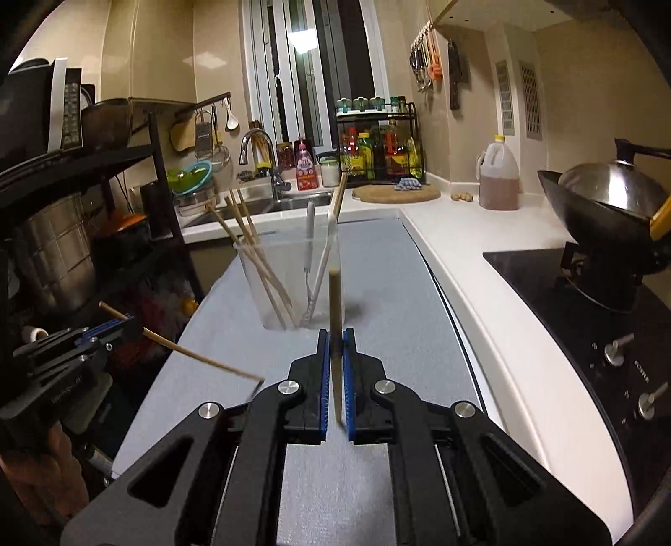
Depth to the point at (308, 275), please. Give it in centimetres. 38
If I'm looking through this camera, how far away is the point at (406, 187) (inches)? 37
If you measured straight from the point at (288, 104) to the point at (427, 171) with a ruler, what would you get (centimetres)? 85
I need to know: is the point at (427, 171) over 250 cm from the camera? No.
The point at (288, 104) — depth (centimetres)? 121
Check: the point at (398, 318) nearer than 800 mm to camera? Yes.
